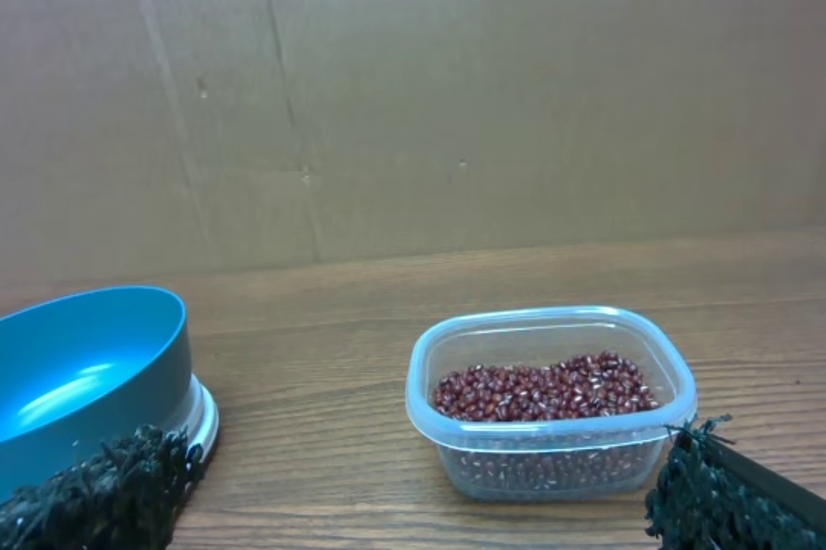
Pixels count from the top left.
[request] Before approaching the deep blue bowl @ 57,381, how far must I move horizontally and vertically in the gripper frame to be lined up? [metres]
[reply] It's 0.278 meters left and 0.154 meters down.
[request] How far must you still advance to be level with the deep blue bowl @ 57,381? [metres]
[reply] Still 0.226 meters.
